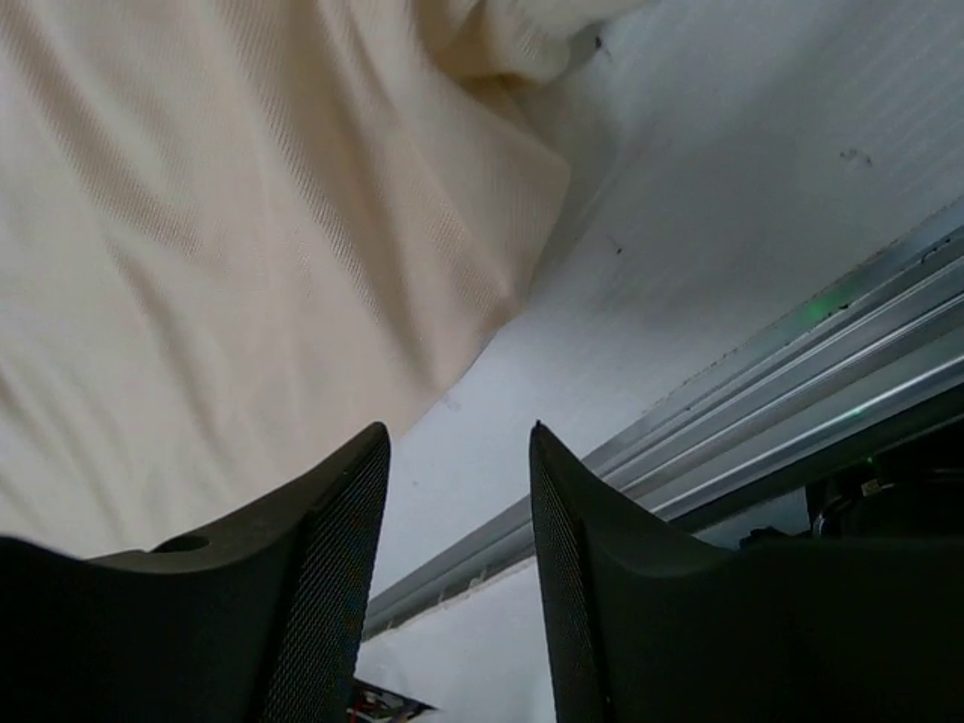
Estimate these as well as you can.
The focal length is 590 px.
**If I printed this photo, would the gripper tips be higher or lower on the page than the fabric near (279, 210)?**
The gripper tips are lower in the photo.

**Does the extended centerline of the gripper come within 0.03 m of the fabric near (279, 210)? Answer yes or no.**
no

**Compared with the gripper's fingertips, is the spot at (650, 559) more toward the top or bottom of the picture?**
The spot at (650, 559) is nearer the bottom of the picture than the gripper's fingertips.

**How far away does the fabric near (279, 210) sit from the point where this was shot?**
0.163 m from the camera.

